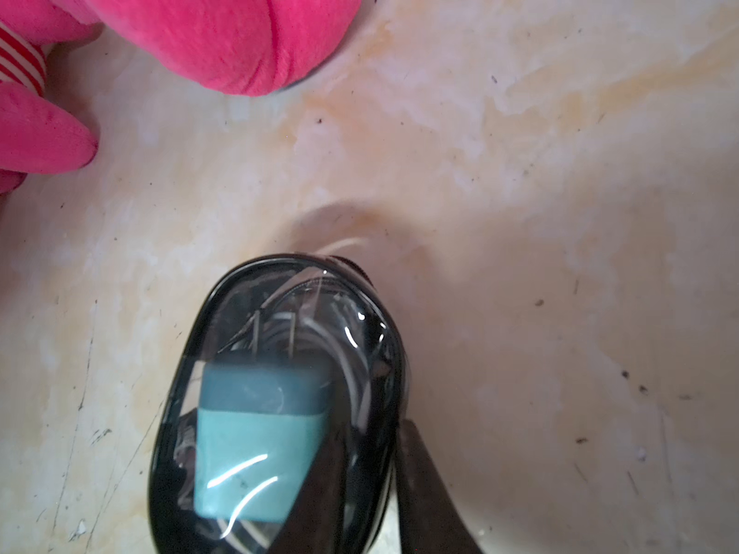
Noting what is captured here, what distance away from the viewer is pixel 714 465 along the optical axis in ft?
0.286

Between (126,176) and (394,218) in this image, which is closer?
(394,218)

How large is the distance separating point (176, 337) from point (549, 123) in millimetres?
185

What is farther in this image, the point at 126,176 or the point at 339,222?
the point at 126,176

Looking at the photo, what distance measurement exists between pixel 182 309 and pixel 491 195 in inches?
5.97

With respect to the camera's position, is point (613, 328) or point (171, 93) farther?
point (171, 93)

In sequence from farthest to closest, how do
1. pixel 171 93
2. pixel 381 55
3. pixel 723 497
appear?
pixel 171 93 > pixel 381 55 > pixel 723 497

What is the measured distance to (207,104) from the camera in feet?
0.540

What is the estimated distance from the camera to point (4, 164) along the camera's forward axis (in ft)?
0.544

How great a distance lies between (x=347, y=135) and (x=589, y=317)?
0.112 meters

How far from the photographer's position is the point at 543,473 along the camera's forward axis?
3.94 inches

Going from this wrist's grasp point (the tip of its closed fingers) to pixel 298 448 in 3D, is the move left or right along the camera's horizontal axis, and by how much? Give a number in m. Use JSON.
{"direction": "left", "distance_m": 0.022}

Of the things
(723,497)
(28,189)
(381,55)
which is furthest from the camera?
(28,189)

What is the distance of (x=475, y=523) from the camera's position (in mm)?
105

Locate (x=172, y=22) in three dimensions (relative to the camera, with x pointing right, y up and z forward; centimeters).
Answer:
(-5.3, 6.4, 8.2)

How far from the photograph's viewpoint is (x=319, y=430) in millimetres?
96

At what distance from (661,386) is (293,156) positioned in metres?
0.156

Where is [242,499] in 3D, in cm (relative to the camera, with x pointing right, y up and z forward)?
(-3.7, -6.1, 9.1)

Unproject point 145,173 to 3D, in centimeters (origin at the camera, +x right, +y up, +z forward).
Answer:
(-12.7, 5.5, 17.5)

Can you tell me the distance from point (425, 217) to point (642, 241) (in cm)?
6.9

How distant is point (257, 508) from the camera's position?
9.2cm

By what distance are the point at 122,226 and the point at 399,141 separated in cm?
16.5

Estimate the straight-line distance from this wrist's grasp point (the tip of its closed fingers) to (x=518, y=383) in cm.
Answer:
5.3

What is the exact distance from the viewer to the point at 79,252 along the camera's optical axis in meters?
0.188

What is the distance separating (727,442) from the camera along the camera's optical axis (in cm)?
8.7

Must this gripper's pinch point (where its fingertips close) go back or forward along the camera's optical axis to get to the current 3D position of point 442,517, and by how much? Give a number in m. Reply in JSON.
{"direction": "back", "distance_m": 0.030}

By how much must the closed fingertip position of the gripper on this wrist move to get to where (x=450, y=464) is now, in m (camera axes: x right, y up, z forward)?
(0.028, -0.012, 0.014)
